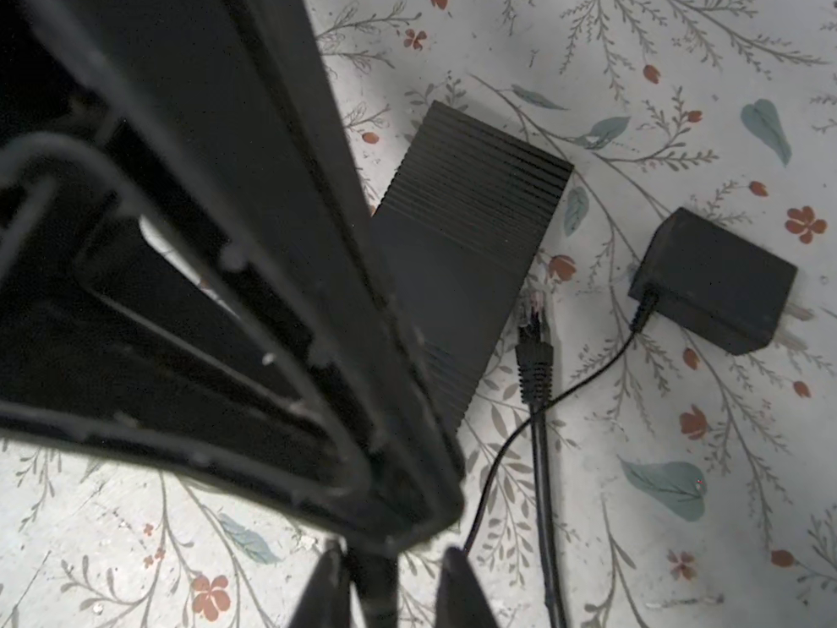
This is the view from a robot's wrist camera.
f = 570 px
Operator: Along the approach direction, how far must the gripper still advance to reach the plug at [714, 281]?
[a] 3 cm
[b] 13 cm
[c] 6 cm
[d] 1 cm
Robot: b
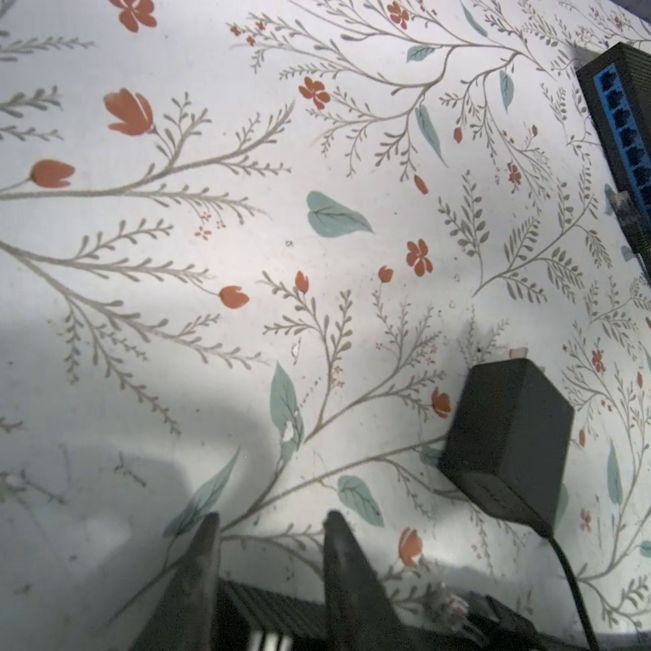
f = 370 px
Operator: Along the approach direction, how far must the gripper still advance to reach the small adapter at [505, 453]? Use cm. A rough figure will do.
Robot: 3 cm
